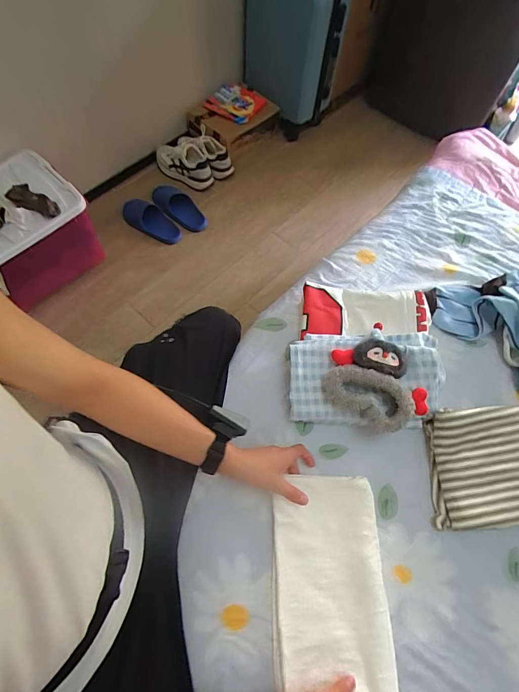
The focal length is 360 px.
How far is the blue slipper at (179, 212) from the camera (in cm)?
140.0
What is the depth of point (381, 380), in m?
0.604
